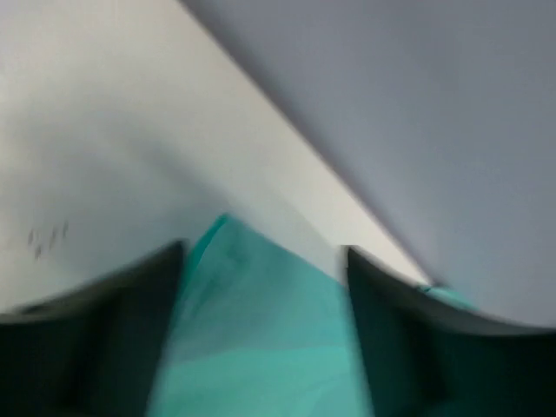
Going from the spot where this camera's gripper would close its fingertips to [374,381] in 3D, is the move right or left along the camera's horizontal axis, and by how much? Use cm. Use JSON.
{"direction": "right", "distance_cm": 3.6}

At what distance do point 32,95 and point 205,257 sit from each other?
148mm

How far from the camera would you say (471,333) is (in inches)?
2.17

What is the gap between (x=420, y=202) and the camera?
318 mm

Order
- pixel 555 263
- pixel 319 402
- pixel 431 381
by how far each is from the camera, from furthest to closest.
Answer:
1. pixel 319 402
2. pixel 555 263
3. pixel 431 381

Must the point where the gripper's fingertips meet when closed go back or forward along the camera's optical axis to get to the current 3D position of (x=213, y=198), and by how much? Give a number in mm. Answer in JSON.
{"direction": "forward", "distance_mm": 115}

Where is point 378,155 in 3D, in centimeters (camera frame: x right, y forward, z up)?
(8.5, 28.3, 4.6)

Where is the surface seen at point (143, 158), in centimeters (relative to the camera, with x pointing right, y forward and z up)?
(-9.0, 23.0, 3.5)

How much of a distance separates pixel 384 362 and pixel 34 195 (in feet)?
0.685

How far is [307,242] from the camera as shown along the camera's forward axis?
32.9cm

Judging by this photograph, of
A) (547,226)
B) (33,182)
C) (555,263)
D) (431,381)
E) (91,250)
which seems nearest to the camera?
(431,381)

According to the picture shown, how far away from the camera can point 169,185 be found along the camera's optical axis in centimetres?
24.3

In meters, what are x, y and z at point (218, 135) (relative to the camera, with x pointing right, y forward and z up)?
(-0.044, 0.258, 0.057)

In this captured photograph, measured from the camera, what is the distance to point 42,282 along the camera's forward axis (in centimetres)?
20.9

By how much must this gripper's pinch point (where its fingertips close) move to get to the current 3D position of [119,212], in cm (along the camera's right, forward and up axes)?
(-10.0, 7.8, 1.7)

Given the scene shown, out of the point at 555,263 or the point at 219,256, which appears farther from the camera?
the point at 555,263

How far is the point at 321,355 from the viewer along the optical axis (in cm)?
34.9

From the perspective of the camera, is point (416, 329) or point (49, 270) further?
point (49, 270)

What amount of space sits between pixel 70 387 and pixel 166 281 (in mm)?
58

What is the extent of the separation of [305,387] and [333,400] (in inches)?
1.88

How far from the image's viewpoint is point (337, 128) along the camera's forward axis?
27.5 centimetres

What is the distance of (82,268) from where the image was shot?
0.221 metres

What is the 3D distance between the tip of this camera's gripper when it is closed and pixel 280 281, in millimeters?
156

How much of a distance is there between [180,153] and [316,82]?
11.0cm

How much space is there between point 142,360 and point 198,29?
0.216 meters

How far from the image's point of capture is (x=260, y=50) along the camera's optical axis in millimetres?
236
